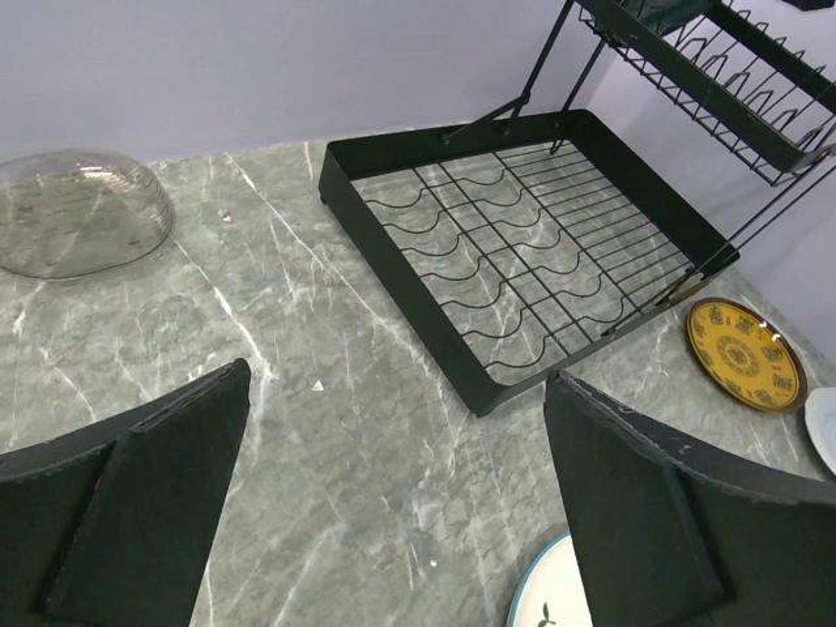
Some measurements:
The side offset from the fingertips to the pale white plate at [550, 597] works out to 0.102 m to the right.
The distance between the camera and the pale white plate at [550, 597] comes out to 0.361 m.
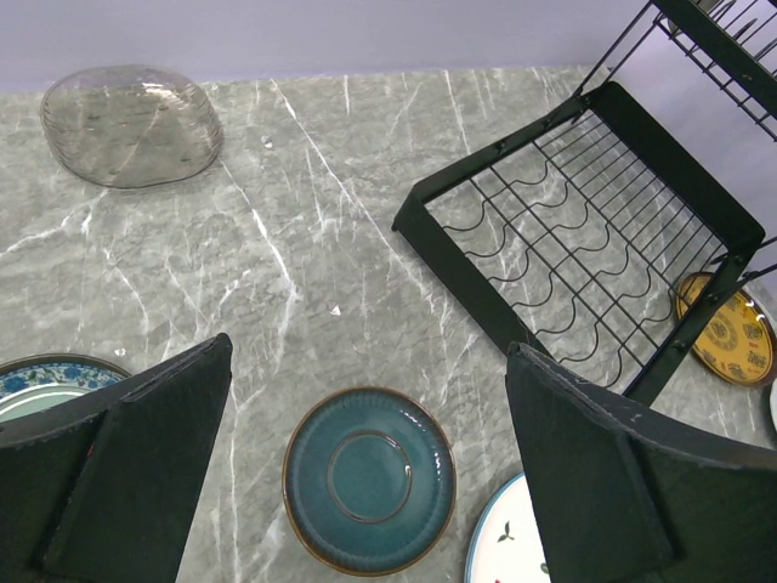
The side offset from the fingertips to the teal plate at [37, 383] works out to 0.242 m to the left.
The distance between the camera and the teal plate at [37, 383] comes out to 0.332 m.
